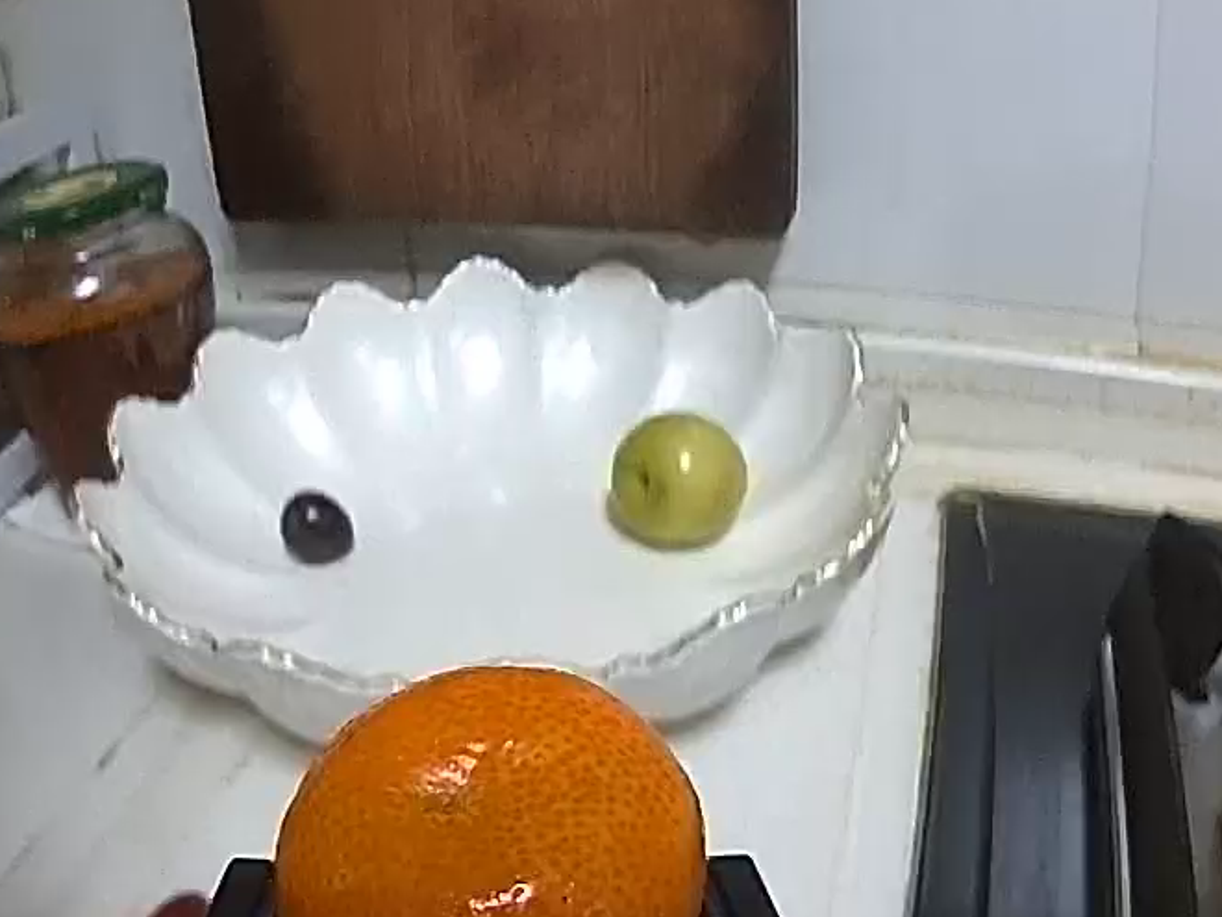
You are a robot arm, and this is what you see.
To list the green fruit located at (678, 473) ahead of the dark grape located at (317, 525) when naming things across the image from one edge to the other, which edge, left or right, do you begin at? right
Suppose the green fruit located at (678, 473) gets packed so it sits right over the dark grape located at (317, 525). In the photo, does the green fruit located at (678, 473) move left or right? left
